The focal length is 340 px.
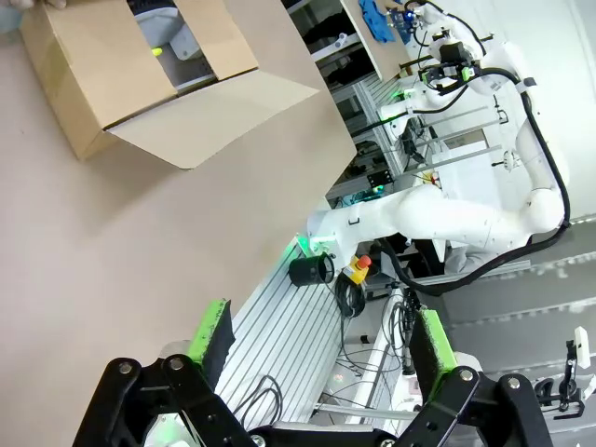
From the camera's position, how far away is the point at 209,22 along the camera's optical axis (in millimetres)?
491

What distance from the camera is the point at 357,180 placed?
2389 mm

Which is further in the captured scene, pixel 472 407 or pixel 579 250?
pixel 579 250

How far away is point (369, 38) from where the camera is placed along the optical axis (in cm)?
167.7

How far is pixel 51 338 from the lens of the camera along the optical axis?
321mm

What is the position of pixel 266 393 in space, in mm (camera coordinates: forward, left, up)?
(766, 77, -408)

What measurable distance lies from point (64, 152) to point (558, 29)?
3.331 m

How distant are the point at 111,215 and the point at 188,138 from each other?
178mm

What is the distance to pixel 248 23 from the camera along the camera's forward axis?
2.498 feet

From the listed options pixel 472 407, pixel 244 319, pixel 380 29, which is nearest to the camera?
pixel 472 407

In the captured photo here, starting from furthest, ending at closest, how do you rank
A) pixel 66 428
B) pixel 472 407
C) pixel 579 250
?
pixel 579 250 > pixel 66 428 > pixel 472 407

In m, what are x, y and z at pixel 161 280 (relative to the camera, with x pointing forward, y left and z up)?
(0.469, 0.202, -0.077)

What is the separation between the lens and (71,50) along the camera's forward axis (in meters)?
0.294

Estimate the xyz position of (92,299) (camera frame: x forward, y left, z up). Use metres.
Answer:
(0.379, 0.269, -0.093)

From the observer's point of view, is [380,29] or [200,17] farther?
[380,29]

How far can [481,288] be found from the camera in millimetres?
2858

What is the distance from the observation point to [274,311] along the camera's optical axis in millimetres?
857

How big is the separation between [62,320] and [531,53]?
10.906 feet

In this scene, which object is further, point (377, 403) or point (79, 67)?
point (377, 403)

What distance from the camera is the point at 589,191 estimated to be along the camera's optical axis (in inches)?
93.73

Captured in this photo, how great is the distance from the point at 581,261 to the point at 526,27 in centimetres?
211.7

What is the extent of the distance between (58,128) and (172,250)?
256 mm

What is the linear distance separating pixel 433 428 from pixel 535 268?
3324 mm
